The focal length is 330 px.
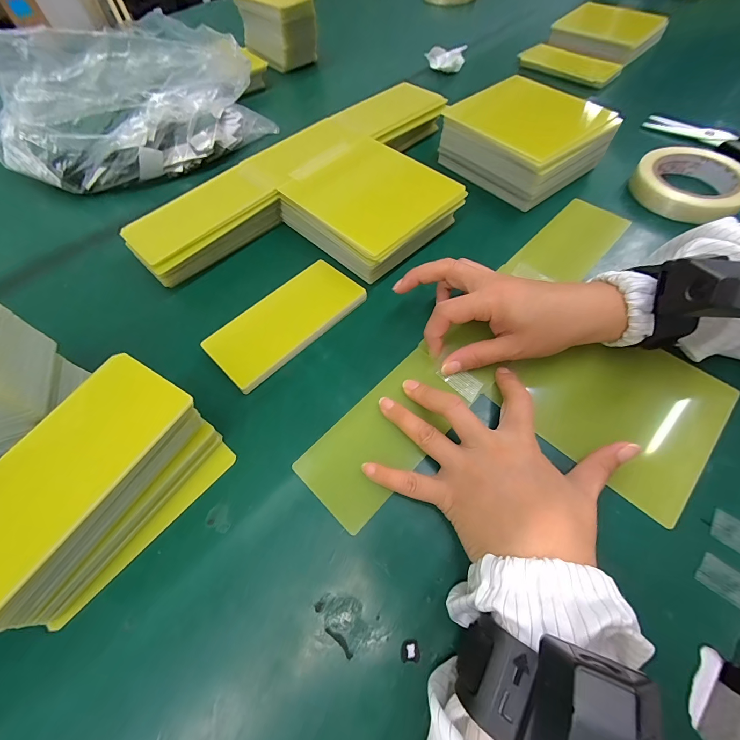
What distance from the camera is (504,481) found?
0.195 meters

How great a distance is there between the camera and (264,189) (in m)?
0.341

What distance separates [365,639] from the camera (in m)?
0.192

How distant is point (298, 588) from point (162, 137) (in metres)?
0.521

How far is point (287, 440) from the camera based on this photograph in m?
0.255

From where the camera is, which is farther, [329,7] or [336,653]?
[329,7]

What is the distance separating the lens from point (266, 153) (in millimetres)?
366

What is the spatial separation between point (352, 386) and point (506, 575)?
0.536 feet

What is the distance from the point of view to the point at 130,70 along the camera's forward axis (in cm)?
49.9

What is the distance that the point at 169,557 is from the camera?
0.218 meters

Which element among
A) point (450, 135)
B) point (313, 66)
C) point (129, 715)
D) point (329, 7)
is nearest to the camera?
point (129, 715)

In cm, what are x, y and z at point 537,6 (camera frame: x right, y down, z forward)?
(42.9, -93.0, 84.4)

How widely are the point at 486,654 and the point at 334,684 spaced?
0.095 m

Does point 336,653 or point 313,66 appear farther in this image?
point 313,66

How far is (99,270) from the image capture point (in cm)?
35.4

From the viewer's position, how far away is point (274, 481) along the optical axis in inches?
9.43

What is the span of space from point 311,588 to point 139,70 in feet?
2.368

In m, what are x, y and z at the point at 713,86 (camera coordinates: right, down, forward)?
(0.521, -0.429, 0.500)

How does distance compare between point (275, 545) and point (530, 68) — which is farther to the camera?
point (530, 68)

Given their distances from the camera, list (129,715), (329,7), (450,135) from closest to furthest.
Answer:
(129,715), (450,135), (329,7)

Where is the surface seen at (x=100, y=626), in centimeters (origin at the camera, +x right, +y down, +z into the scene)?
(-16.5, 15.6, 20.1)

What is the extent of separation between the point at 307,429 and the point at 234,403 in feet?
0.214

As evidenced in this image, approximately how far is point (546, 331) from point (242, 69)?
0.518 m
